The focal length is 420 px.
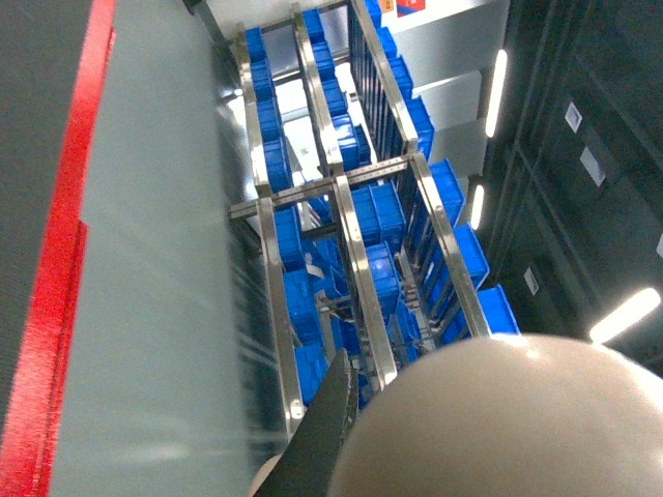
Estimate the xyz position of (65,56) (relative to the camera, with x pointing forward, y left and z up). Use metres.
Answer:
(0.347, 0.232, 0.172)

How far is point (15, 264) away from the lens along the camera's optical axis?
0.815 feet

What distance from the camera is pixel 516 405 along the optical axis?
0.072 meters

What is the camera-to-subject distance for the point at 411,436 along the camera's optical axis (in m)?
0.074

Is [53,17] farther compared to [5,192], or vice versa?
[53,17]

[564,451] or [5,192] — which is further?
[5,192]

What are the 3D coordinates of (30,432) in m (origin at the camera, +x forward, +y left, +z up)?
(0.234, 0.176, -0.097)

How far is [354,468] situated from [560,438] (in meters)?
0.035

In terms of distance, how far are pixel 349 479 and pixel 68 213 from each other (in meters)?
0.314

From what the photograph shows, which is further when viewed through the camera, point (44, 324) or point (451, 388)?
point (44, 324)

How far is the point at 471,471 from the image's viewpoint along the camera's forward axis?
66mm

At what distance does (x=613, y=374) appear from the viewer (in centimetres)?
7.2

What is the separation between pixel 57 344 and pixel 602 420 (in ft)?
1.027

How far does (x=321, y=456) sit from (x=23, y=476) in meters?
0.249

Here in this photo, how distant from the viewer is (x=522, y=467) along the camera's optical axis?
0.210 feet

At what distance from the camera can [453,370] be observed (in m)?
0.082

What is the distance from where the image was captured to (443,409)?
2.96 inches

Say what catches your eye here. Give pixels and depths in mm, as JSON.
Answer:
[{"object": "beige handle", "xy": [497, 425], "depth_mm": 70}]
